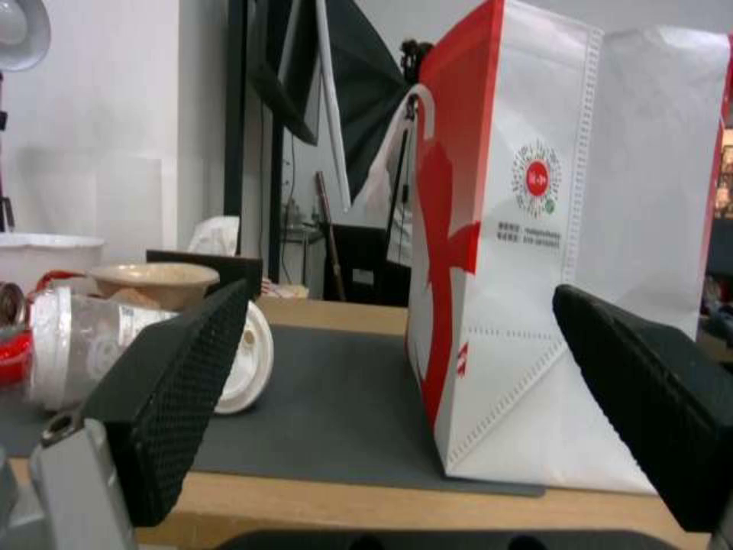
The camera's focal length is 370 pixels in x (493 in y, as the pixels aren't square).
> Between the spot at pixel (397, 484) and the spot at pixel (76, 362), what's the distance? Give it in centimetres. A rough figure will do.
~28 centimetres
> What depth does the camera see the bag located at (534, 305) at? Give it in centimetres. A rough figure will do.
27 centimetres, roughly.
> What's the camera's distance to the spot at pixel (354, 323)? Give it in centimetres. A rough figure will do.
70 centimetres from the camera.
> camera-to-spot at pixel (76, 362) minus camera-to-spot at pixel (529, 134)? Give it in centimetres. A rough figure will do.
Looks like 5 centimetres.
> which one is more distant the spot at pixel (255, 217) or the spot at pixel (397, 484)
That would be the spot at pixel (255, 217).
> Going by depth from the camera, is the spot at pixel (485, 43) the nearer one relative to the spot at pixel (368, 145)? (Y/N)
Y
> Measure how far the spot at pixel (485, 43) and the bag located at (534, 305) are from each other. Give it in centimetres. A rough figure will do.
~15 centimetres
